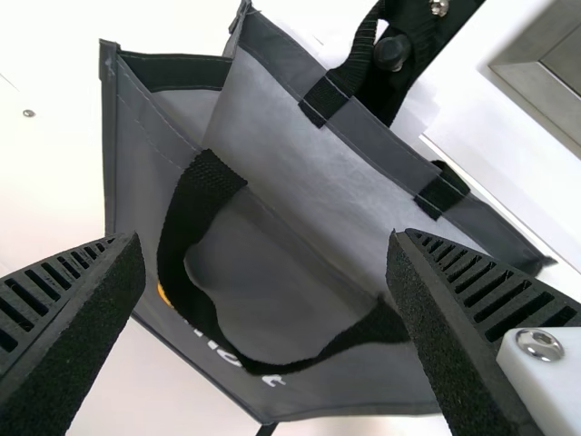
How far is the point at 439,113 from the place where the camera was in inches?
16.57

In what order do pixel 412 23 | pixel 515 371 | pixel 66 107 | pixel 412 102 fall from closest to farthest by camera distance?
1. pixel 515 371
2. pixel 412 23
3. pixel 412 102
4. pixel 66 107

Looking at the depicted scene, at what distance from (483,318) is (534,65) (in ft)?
1.20

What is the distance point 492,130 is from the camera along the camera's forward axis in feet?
1.33

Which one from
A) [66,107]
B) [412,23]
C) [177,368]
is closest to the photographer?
[412,23]

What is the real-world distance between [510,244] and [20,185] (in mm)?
619

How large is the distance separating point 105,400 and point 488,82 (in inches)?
22.64

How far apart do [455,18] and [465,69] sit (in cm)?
18.0

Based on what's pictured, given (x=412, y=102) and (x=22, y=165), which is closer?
(x=412, y=102)

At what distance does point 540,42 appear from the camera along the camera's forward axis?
1.071ft

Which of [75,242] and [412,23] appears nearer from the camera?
[412,23]

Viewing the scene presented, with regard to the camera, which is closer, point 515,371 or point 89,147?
point 515,371

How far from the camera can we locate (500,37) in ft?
1.12

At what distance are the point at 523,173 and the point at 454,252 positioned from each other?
400 mm

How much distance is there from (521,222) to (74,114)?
673 millimetres

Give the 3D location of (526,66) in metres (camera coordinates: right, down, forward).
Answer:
(0.229, -0.147, 0.343)

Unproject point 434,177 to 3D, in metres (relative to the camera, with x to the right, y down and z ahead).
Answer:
(0.102, -0.028, 0.253)

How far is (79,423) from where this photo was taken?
413mm

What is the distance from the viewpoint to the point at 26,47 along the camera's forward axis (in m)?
0.53

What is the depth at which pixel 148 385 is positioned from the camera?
0.46 metres

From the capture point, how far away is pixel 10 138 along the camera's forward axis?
0.55 metres

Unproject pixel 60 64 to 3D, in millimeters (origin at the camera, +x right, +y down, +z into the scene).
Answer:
(-343, -228, 524)

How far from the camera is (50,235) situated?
1.644ft
